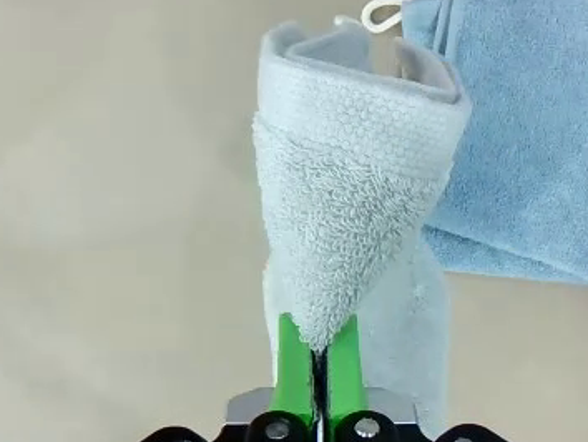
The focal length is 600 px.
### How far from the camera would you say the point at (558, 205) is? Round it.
It's roughly 33 centimeters from the lens.

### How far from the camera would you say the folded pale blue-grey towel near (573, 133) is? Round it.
It's roughly 32 centimeters from the lens.

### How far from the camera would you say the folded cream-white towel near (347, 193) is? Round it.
It's roughly 14 centimeters from the lens.

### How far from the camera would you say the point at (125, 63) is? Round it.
It's roughly 40 centimeters from the lens.

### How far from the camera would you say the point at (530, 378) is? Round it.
It's roughly 40 centimeters from the lens.

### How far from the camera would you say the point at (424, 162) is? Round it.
It's roughly 13 centimeters from the lens.

